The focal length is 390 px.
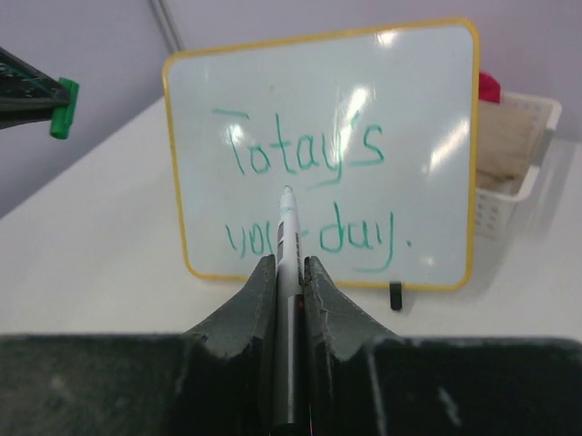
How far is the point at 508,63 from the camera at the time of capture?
1.891ft

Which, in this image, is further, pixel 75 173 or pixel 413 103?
pixel 75 173

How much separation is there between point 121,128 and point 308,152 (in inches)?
22.90

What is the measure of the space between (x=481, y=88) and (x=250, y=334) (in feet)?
1.910

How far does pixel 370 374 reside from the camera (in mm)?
34

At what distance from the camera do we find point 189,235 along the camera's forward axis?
0.508 meters

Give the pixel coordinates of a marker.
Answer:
[285,218]

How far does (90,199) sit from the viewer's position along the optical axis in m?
0.709

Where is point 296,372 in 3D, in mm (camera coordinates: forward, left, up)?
(93, -1, -37)

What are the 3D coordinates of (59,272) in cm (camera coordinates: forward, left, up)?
(60.1, 35.3, -8.4)

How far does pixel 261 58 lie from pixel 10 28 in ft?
1.786

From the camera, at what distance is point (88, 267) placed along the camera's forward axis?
59.7cm

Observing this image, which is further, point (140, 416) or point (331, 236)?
point (331, 236)

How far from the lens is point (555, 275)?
1.468 feet

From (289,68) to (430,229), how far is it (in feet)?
0.757

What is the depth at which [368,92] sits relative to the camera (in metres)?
0.408

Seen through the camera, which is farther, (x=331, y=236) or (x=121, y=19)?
(x=121, y=19)

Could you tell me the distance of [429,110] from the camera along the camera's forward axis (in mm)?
395
